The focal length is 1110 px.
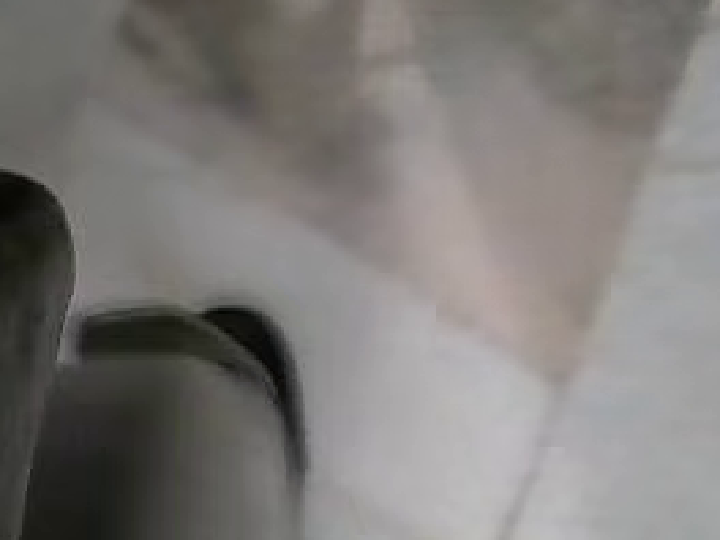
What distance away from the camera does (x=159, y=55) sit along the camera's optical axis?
59.4 centimetres

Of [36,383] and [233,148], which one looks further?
[233,148]

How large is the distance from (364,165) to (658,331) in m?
0.18

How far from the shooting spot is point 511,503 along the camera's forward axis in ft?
1.99

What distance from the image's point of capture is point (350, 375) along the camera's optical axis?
0.60 meters

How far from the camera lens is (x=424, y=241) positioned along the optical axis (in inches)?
23.68

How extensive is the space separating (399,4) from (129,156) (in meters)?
0.17

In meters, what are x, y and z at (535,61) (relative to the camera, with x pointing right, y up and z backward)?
(0.096, 0.116, -0.604)

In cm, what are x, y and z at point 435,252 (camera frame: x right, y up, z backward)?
(4.0, 1.1, -60.2)

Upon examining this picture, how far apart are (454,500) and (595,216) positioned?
17.3 centimetres

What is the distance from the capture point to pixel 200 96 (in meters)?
0.59

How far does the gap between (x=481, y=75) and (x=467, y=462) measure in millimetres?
212

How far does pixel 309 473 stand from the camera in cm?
59.7

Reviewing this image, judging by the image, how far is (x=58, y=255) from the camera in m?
0.10

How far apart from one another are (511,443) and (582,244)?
115 millimetres

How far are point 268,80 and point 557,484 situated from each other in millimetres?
271

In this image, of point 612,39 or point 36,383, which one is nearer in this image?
point 36,383

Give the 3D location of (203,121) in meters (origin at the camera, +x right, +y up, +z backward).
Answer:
(-0.087, 0.083, -0.595)

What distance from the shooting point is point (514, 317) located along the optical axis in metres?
0.60

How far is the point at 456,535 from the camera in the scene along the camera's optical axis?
0.60m
